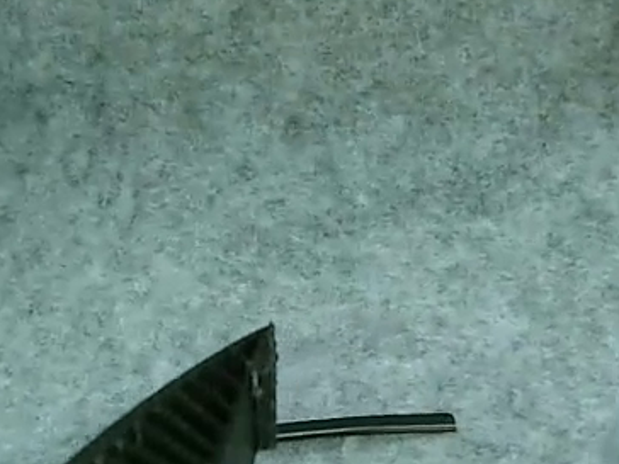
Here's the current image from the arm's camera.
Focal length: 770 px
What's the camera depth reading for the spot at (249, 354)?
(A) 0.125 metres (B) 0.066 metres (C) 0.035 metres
(A) 0.125 metres

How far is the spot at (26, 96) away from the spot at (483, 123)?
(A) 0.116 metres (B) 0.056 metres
(A) 0.116 metres

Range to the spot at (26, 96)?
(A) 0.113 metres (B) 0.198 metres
(B) 0.198 metres

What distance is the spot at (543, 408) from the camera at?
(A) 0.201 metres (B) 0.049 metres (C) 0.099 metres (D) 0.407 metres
(A) 0.201 metres

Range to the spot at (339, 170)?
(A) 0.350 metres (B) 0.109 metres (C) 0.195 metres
(C) 0.195 metres

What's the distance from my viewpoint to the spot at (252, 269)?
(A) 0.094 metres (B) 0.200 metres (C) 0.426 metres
(B) 0.200 metres

